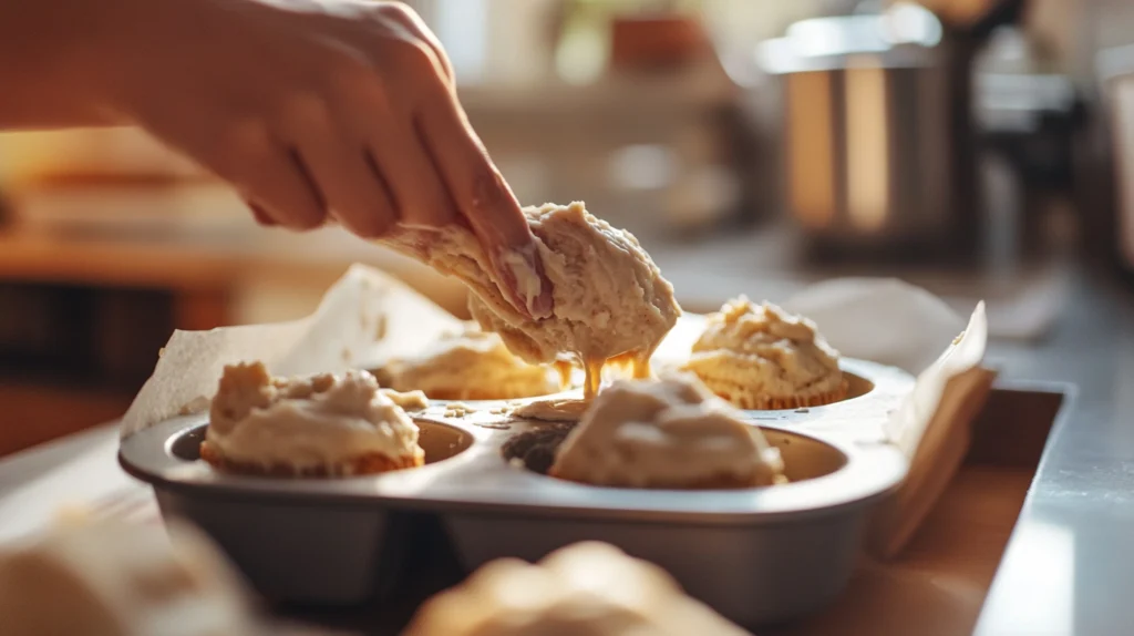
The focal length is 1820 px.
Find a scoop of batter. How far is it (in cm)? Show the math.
Location: (579, 284)
Opposite edges: (387, 238), (674, 322)
Apparent span = sqrt((674 - 387)**2 + (322 - 238)**2) = 299 px
Real span ~ 9.4 cm
Distance from the camera = focal length * real span / apparent span = 1820 * 9.4 / 299 = 57.2 cm
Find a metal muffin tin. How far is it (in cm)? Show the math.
Location: (545, 514)
Opposite edges: (164, 514), (896, 485)
Apparent span = sqrt((896 - 164)**2 + (514 - 485)**2) = 733 px
Real span ~ 19.0 cm
Distance from the camera = focal length * real span / apparent span = 1820 * 19.0 / 733 = 47.2 cm
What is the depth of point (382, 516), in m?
0.47
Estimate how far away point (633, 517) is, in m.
0.45
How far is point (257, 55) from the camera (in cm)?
49.8
